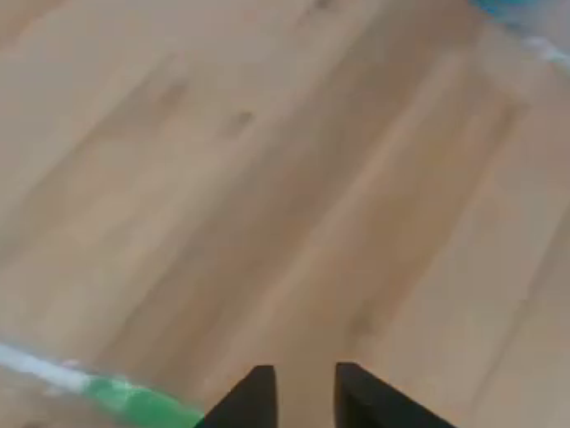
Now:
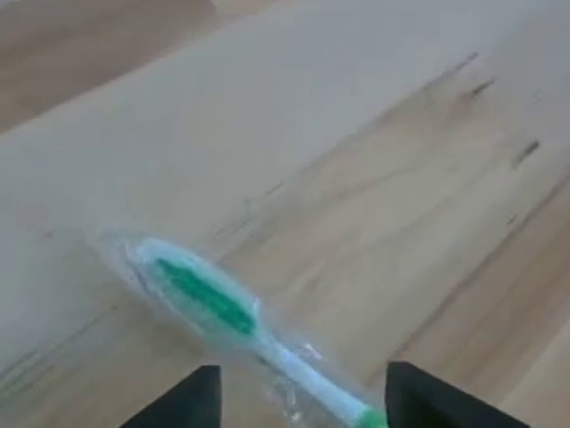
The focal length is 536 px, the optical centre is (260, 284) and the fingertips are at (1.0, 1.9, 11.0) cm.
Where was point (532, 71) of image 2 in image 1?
[237, 50]
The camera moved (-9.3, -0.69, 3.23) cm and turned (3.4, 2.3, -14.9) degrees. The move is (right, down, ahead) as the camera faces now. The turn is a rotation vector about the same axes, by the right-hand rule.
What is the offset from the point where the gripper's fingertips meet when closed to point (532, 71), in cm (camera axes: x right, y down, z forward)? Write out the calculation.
In image 1: (237, 50)
Lens distortion: small
Corrected for the turn = (237, 50) rotated by (-3.4, -2.3, 14.9) degrees = (272, 86)
Parallax in x = 272 − 532 = -260 px
Pixels from centre = 272 − 260 = 12 px
Depth = (focal length × move right − pixels from centre × move ahead) ÷ parallax = (536 × (-9.3) − 12 × 3.23) ÷ (-260) = (-4984.8 − 38.76) ÷ (-260) = -5023.56 ÷ (-260) = 19.3 cm
Right of the camera ≈ 9.9 cm
Down from the camera ≈ -7.8 cm
Offset = (right, down, depth) − fingertips = (9.9, -7.8, 19.3) − (1.0, 1.9, 11.0) = (8.9, -9.7, 8.3) cm
Between the fingers? no
